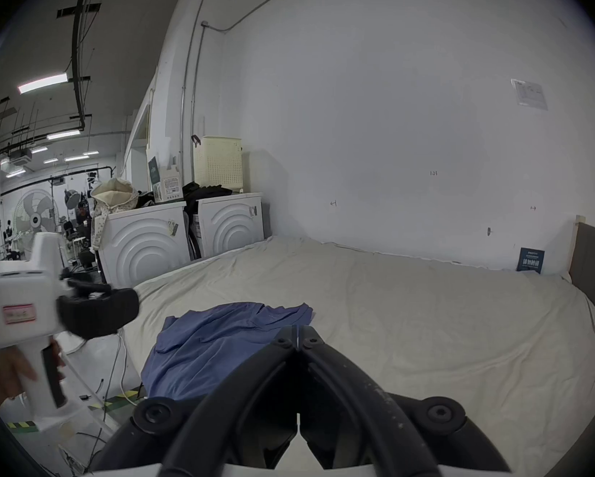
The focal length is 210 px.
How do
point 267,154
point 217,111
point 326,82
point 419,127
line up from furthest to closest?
point 217,111 → point 267,154 → point 326,82 → point 419,127

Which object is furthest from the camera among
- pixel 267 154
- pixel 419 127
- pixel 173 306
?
pixel 267 154

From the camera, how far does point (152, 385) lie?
0.30 meters

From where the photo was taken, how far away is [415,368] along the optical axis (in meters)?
0.33

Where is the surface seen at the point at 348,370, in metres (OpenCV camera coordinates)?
(0.019, 0.050, 0.066)

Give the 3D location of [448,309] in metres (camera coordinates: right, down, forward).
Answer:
(0.462, 0.220, 0.494)

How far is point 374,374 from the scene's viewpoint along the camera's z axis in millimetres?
337

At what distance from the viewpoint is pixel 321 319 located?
0.54 meters

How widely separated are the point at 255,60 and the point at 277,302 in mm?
2159

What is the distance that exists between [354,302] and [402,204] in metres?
0.72

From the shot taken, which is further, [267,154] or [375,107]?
[267,154]

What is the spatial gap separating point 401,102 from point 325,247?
0.98 m

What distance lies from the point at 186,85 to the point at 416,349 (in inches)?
107.70

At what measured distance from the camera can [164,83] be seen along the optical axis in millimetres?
1563

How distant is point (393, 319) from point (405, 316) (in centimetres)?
3.9

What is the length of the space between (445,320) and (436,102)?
1070 millimetres

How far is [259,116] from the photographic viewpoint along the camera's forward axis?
1.61 metres

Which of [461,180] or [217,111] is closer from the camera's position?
[461,180]

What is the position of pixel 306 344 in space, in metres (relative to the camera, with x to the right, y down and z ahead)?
(0.004, 0.049, 0.086)

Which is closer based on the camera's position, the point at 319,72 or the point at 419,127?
the point at 419,127

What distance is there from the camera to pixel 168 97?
1527mm

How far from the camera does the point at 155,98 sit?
178.9 cm

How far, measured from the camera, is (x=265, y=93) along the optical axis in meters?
1.51
